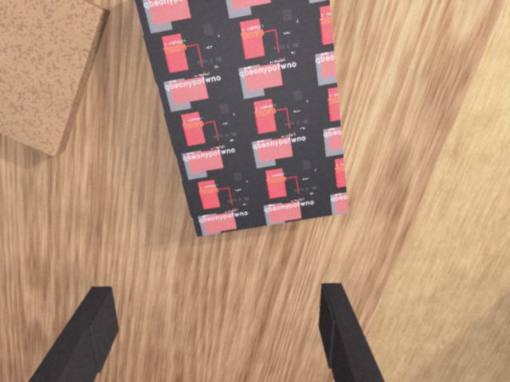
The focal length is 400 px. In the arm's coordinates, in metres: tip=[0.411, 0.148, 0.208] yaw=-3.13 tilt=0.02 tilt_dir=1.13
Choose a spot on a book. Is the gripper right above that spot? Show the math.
Book: at (249, 108)
Going straight down, the gripper lands at: (238, 121)
Gap right in the image ≈ 0.010 m
Gap up in the image ≈ 0.012 m
Image right, in the arm's axes = (cos(yaw), sin(yaw)) = (cos(-3.13), sin(-3.13)) = (-1.000, -0.012)
Image up, in the arm's axes = (-sin(yaw), cos(yaw)) = (0.012, -1.000)
Move = gap right × image right + gap up × image up = 0.010 × (-1.000, -0.012) + 0.012 × (0.012, -1.000) = (-0.010, -0.012) m
Goal = tip + move = (0.411, 0.148) + (-0.010, -0.012) = (0.401, 0.136) m
Length of the move = √((-0.010)² + (-0.012)²) = 0.016 m
Lined up (within 0.02 m)? 0.016 < 0.02, so yes
